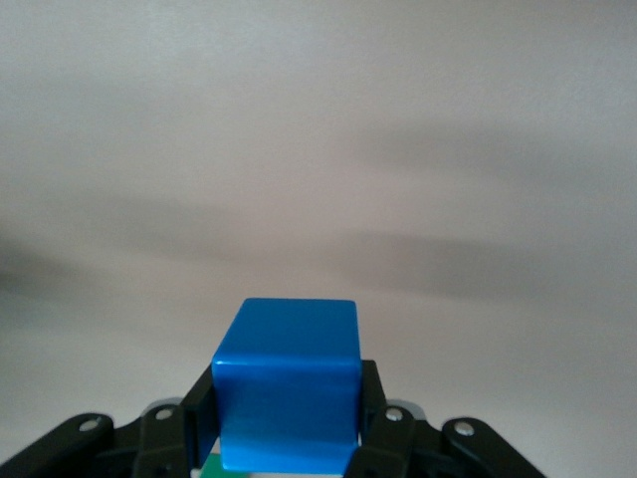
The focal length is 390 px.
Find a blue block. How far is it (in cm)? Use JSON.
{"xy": [288, 384], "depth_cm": 12.7}
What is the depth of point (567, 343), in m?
0.363
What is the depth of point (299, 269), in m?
0.360
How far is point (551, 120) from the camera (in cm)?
29.3
